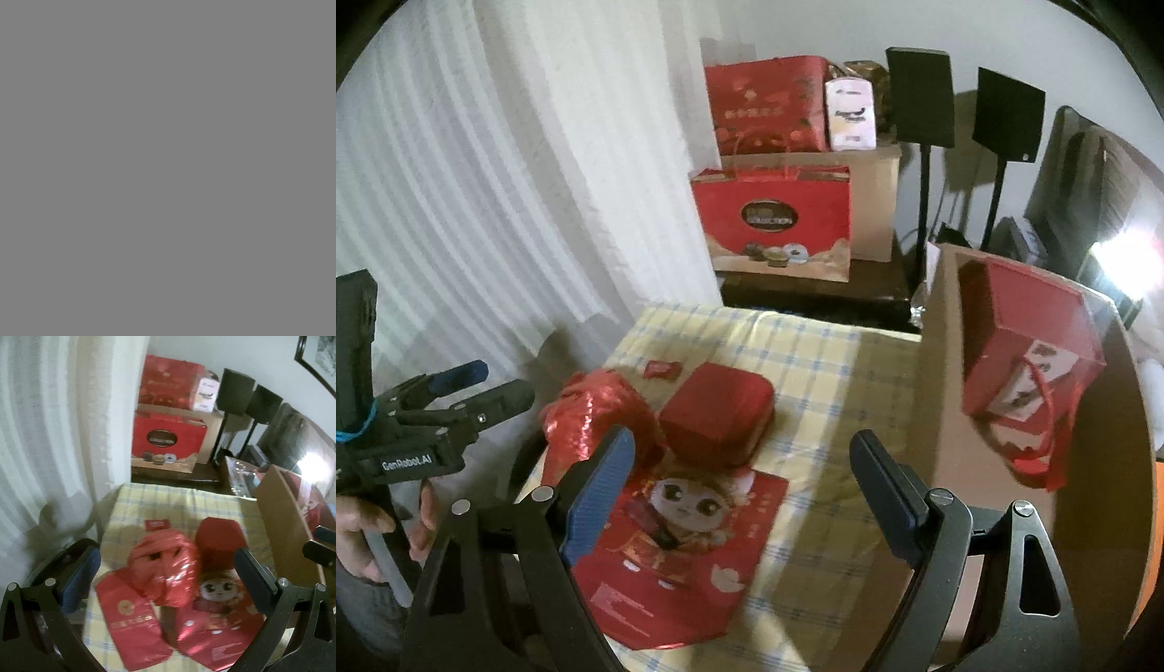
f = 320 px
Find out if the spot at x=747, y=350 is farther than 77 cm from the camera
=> nope
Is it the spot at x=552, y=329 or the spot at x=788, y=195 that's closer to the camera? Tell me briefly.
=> the spot at x=552, y=329
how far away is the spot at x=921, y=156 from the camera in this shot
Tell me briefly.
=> Maybe 58.0 cm.
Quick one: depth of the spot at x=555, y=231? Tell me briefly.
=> Close to 35.8 cm.
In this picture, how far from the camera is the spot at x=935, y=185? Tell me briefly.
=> Maybe 76.9 cm.
